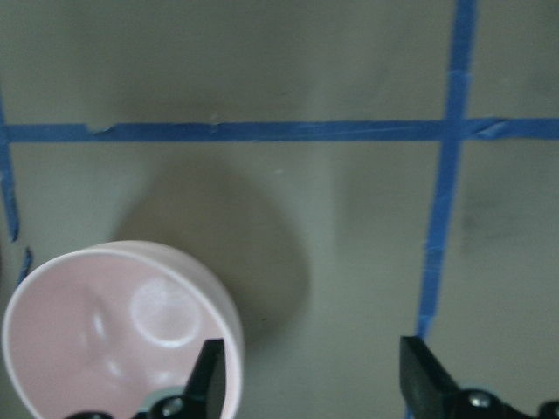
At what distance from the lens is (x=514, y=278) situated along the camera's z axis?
21.2 cm

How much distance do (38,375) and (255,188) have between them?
0.497 feet

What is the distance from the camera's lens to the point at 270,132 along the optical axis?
8.08 inches

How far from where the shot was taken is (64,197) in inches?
9.06

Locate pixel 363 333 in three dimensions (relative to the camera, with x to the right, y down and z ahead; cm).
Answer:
(4.8, 7.0, 23.2)

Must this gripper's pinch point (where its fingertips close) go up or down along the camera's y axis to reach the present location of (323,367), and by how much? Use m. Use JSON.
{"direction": "down", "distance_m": 0.036}

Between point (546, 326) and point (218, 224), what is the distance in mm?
186

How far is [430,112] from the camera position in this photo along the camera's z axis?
0.193 meters

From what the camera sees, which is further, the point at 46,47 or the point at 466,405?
the point at 46,47

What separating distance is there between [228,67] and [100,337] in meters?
0.174

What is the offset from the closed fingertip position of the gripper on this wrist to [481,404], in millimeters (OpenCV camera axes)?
(40, -8, -56)

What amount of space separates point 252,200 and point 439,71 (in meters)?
0.110

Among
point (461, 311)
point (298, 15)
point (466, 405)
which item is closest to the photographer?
point (466, 405)

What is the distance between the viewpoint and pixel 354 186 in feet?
0.683

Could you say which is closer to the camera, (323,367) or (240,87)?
(240,87)

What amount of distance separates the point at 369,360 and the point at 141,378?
140 mm

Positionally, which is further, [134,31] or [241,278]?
[241,278]

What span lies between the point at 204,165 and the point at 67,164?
78mm

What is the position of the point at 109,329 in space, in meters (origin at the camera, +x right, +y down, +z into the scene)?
(-0.104, 0.072, 0.246)

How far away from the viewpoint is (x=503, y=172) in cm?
19.7

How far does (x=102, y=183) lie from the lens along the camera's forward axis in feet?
0.737

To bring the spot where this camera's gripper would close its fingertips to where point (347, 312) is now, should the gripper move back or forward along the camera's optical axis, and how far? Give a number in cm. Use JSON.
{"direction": "forward", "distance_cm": 6.9}

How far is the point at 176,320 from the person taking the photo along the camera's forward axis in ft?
0.800

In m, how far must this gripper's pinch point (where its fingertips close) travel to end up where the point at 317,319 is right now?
0.074

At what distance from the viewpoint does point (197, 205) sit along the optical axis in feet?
0.727

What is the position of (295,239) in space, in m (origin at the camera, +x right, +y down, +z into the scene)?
(0.008, 0.016, 0.221)

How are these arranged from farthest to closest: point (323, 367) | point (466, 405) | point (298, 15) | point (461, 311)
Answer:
1. point (323, 367)
2. point (461, 311)
3. point (298, 15)
4. point (466, 405)
